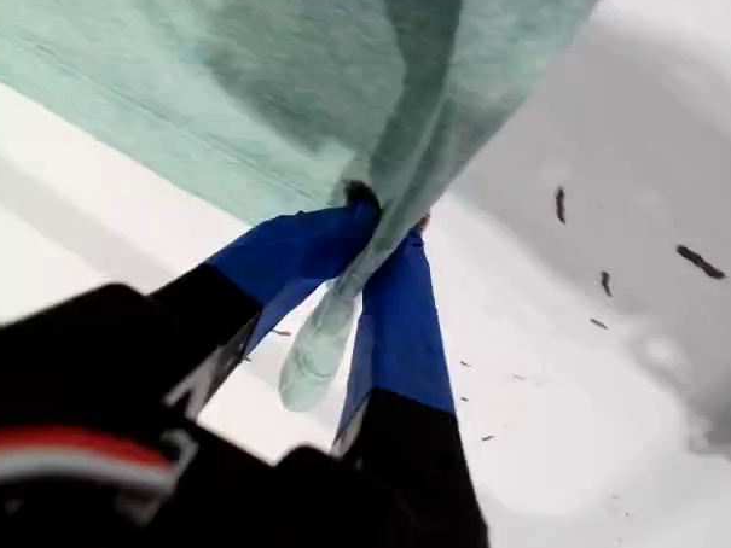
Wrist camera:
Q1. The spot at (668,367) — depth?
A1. 19.1 cm

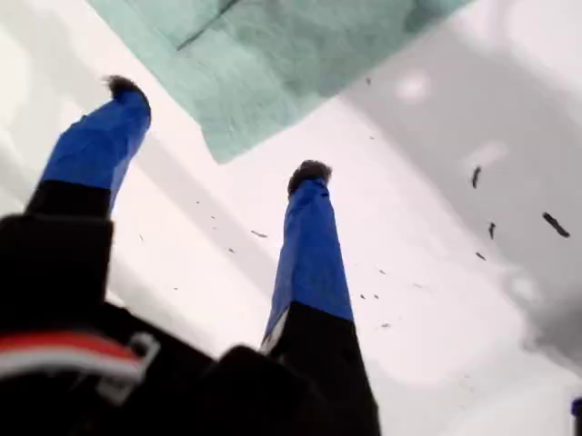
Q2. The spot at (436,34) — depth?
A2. 17.1 cm

